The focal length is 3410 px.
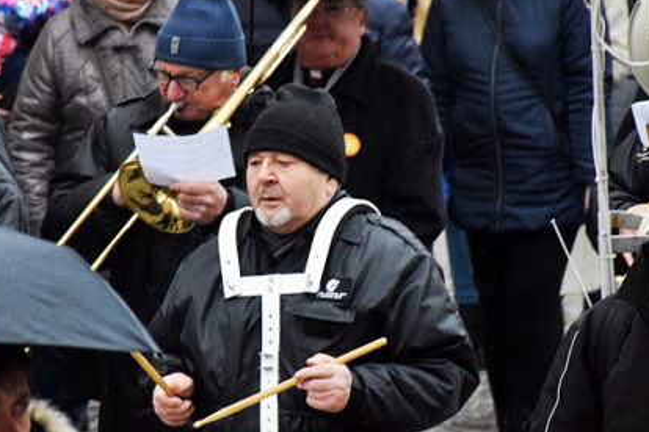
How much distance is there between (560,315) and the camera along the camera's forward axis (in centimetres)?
1469

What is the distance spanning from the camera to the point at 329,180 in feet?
31.6

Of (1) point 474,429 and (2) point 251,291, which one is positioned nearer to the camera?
(2) point 251,291

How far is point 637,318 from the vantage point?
851 centimetres

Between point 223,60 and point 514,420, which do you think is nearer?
point 223,60

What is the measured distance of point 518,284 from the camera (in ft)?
48.0

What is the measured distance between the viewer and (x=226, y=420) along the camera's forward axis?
9.22 meters

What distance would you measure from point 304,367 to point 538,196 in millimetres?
5623

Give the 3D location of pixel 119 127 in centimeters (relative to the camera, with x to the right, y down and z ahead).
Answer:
(-70, -30, 1160)

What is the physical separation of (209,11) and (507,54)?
3.81 metres

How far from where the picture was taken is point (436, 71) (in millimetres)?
15228

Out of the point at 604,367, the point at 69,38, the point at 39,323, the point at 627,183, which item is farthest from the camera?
the point at 69,38

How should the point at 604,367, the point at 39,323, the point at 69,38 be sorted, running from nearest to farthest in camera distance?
the point at 39,323
the point at 604,367
the point at 69,38

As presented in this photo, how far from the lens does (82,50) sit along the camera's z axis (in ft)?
45.9

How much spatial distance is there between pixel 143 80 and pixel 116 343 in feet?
26.2

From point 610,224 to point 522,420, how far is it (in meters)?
4.49

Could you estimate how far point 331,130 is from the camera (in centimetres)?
963

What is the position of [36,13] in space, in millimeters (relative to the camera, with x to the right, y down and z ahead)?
(-1377, -972, 16299)

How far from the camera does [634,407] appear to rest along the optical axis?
833 cm

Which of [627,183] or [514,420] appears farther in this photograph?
[514,420]

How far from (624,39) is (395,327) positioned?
8.32 metres

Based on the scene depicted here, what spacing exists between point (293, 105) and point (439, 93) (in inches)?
223

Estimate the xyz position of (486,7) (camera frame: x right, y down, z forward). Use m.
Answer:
(0.71, -0.91, 14.92)
